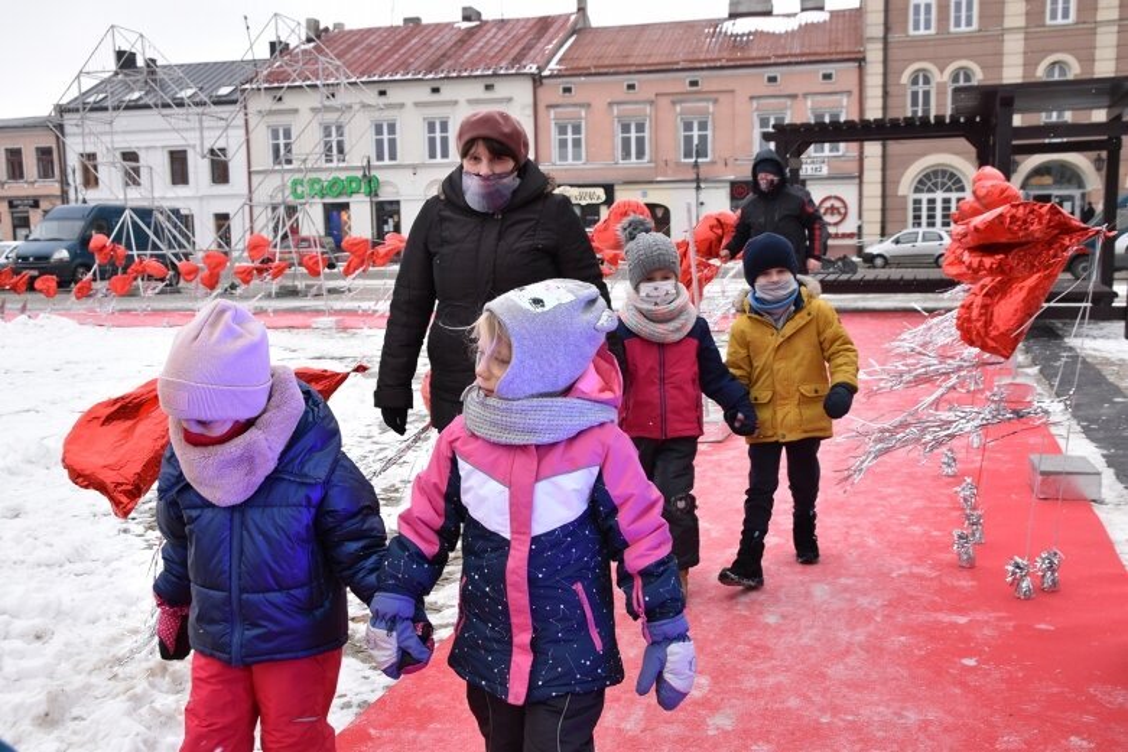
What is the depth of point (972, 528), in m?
4.609
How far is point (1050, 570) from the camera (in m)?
3.959
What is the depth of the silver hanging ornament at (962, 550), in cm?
432.0
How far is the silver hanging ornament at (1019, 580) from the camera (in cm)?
395.3
